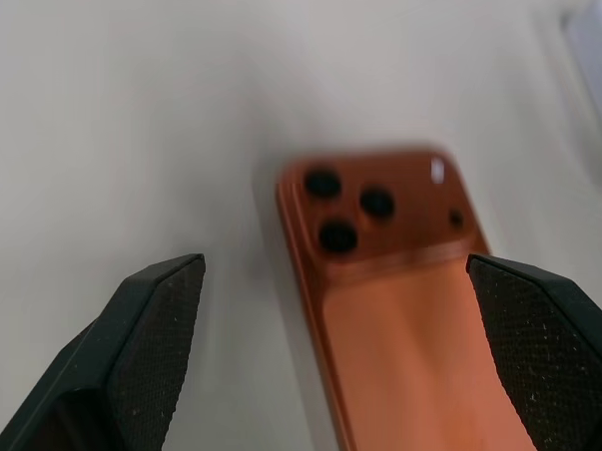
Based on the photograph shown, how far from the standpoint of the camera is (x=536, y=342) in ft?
0.24

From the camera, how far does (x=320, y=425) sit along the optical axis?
110 mm

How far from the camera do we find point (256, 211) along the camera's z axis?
12.9 centimetres

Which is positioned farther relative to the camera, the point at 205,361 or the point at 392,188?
the point at 392,188

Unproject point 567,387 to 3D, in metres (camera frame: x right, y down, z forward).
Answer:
(0.044, 0.027, 0.064)

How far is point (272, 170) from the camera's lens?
0.14 metres

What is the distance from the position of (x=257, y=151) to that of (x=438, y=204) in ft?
0.22

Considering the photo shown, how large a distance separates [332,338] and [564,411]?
60 mm

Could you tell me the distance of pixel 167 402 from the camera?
2.92 inches

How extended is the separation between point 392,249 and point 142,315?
0.276 feet

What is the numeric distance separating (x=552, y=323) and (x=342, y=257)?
0.06m

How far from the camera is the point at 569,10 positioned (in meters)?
0.24

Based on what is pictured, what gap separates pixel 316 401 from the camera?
11.2 centimetres

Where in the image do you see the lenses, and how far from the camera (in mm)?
(337,236), 123 mm

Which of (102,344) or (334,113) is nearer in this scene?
(102,344)

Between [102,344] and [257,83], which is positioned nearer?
[102,344]

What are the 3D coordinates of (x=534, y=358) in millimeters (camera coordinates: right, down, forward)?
(44, 25, 73)

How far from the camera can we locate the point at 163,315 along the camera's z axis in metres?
0.07
